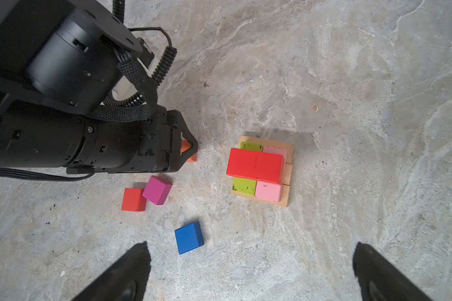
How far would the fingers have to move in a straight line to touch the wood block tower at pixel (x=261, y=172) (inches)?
5.5
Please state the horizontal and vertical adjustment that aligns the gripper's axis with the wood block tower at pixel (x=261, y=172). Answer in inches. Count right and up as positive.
0.6, -2.0
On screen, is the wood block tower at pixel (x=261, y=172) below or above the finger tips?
above
